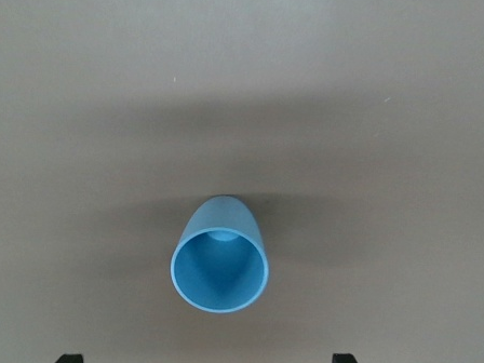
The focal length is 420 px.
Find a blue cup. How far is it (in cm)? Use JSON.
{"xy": [218, 265], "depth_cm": 41.6}
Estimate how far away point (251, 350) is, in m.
0.50
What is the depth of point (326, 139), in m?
0.40
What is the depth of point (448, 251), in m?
0.44
